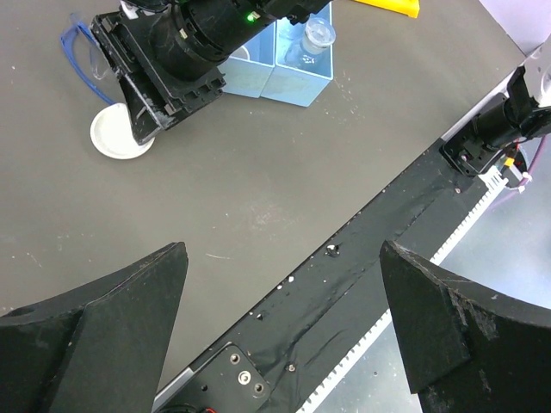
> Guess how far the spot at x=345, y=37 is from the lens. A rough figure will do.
53 cm
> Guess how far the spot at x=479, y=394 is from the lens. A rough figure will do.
7 cm
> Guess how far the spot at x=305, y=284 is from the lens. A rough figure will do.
40 cm
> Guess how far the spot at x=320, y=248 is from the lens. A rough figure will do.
42 cm
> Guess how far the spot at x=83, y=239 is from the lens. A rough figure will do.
35 cm
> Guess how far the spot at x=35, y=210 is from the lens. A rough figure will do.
34 cm
